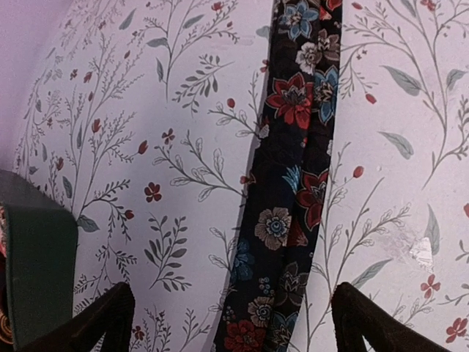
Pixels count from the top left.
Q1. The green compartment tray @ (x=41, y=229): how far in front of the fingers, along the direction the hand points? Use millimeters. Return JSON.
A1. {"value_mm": 70}

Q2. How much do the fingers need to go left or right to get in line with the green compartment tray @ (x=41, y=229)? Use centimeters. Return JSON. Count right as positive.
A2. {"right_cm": -16.8}

